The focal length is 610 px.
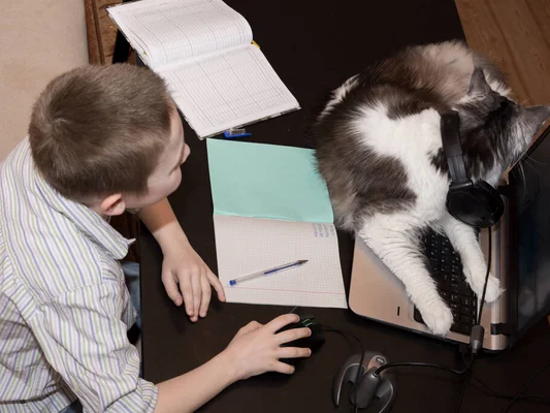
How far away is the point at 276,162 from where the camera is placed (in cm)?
132

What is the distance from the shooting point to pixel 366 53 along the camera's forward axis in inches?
61.4

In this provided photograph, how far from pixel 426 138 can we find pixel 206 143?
0.46 metres

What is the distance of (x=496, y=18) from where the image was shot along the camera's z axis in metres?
2.91

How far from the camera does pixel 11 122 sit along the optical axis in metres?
1.68

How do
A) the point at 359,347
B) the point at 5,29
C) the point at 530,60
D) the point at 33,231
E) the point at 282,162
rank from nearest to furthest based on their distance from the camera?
the point at 33,231 < the point at 359,347 < the point at 282,162 < the point at 5,29 < the point at 530,60

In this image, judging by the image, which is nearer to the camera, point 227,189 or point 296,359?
point 296,359

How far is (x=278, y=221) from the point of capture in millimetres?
1233

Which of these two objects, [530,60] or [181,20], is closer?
[181,20]

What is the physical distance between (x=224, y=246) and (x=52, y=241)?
0.36 metres

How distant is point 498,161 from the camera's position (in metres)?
1.27

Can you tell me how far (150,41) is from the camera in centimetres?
140

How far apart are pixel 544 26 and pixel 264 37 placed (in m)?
1.99

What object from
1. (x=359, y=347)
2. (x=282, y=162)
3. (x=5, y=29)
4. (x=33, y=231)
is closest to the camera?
(x=33, y=231)

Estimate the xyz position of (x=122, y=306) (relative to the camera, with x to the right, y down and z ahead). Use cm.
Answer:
(-25, 17, 102)

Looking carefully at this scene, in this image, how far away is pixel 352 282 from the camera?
1.16 meters

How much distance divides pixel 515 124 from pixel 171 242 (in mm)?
742

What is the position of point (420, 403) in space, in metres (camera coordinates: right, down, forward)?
(0.25, 0.34, 1.06)

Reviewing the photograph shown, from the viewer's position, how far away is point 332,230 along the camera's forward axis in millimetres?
1254

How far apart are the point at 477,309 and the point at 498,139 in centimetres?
35

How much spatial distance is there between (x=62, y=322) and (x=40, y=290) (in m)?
0.06

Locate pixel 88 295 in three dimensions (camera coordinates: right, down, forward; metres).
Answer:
(-0.27, 0.13, 0.89)
